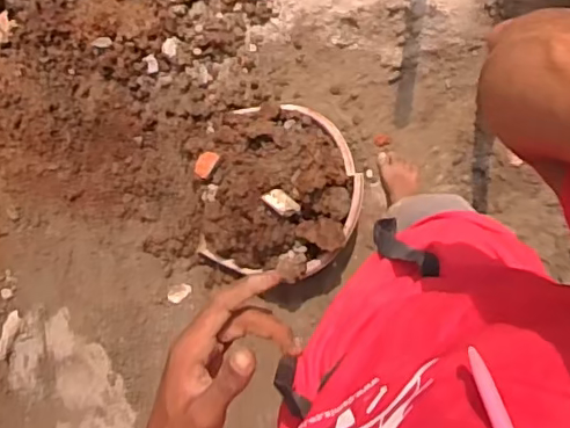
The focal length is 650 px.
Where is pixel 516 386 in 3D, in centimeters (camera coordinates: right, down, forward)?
(10.7, 8.0, 29.3)

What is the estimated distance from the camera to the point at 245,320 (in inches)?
19.86

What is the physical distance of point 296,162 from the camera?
152.8cm

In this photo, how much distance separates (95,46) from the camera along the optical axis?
5.895 ft

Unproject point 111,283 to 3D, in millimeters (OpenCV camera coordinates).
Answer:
(-456, 183, 1734)

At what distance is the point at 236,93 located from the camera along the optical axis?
5.555 ft

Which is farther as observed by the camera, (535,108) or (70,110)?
(70,110)

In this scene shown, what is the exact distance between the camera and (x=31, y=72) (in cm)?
194.5

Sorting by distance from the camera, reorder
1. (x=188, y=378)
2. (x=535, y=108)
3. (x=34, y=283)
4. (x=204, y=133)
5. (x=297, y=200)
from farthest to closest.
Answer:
1. (x=34, y=283)
2. (x=204, y=133)
3. (x=297, y=200)
4. (x=188, y=378)
5. (x=535, y=108)

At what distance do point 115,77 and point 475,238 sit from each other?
1.376 meters

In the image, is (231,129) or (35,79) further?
(35,79)

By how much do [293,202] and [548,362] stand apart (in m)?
1.211

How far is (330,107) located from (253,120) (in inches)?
7.96

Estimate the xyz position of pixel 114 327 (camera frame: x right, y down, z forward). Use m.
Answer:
(-0.456, 0.303, 1.757)

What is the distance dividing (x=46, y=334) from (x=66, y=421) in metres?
0.245

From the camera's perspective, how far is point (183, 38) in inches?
66.21

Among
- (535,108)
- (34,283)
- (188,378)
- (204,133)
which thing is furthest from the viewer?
(34,283)

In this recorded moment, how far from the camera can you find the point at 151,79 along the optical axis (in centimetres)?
176.0

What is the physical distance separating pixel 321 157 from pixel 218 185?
27.2cm

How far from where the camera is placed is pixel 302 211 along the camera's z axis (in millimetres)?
1502

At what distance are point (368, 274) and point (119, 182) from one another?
1.309m

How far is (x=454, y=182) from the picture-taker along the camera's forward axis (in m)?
1.612

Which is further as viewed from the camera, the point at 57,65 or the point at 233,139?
the point at 57,65
